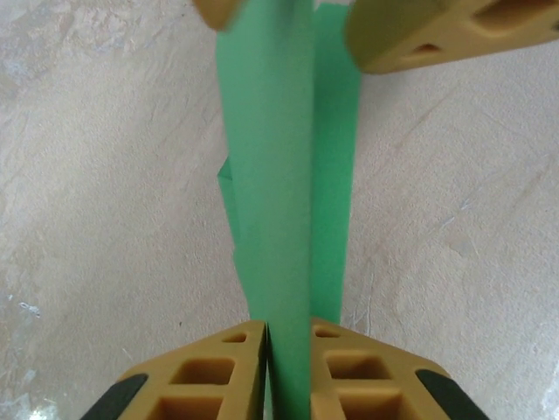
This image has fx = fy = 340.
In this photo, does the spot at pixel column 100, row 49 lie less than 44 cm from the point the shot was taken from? Yes
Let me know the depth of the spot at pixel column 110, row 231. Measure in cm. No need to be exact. About 14 cm
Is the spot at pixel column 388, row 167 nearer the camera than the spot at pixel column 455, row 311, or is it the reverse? The spot at pixel column 455, row 311
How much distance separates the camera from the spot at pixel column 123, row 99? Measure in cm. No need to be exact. About 17 cm
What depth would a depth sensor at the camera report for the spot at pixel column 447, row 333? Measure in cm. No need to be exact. About 11 cm
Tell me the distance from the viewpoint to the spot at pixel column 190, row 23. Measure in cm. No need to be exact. About 18 cm
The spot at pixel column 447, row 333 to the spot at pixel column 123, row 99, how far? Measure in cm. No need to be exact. About 17 cm
